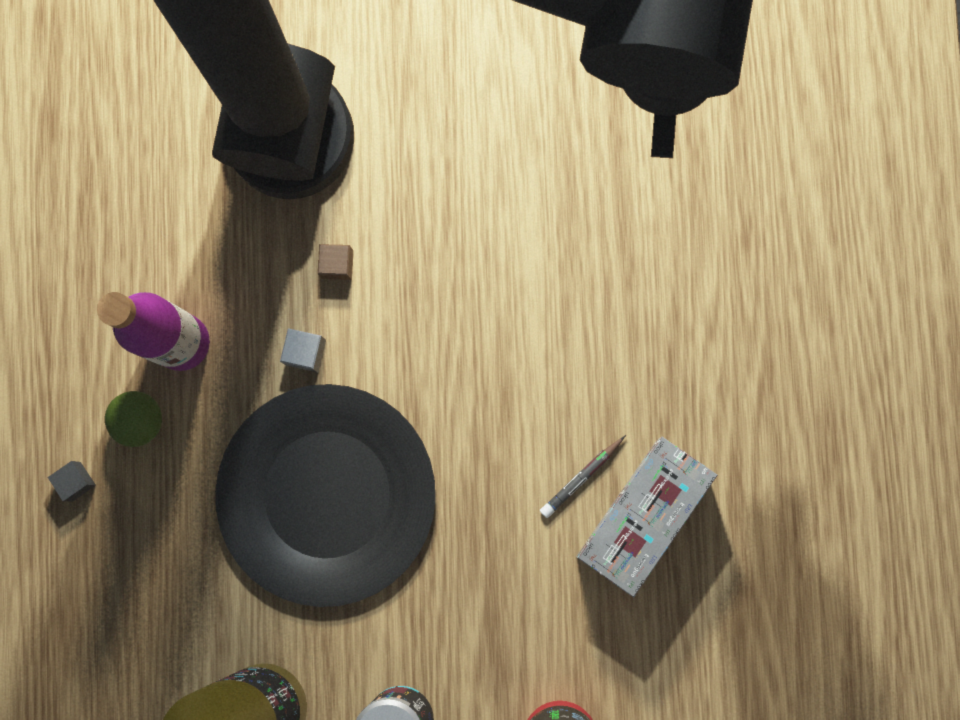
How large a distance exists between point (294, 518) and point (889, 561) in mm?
598

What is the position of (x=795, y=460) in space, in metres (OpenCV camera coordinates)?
(0.318, 0.101, 1.442)

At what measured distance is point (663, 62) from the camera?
0.894m

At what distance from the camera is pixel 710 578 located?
1433 millimetres

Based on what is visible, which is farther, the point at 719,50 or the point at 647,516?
the point at 647,516

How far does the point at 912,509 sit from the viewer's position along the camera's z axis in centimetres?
143.1

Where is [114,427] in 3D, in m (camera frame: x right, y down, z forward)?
(-0.364, 0.067, 1.428)

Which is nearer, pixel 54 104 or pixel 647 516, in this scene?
pixel 647 516

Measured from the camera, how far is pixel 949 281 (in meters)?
1.455

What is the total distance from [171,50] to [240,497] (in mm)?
482

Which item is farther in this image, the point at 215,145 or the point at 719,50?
the point at 215,145

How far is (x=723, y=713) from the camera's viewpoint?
1.417 metres

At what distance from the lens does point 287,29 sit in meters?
1.521

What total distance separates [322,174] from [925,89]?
2.059ft

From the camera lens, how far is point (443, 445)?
1.462 m

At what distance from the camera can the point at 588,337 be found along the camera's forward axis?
1.467 meters

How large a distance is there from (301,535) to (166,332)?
26.0 centimetres
